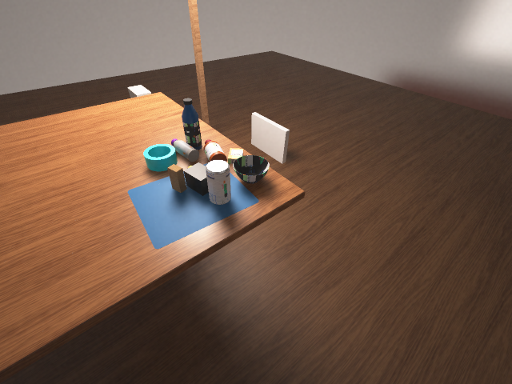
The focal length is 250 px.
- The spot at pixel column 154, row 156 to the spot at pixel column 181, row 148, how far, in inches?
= 4.1
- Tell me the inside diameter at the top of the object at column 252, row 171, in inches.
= 4.5
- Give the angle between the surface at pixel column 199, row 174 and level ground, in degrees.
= 1
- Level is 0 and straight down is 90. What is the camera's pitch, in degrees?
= 41
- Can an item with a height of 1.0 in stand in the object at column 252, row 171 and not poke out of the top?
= yes
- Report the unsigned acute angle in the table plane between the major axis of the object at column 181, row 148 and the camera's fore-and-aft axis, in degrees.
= 46
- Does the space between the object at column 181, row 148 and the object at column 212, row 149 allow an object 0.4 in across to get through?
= yes
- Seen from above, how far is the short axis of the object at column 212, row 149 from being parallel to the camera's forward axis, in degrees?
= 66
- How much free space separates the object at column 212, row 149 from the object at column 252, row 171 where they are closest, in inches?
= 2.1
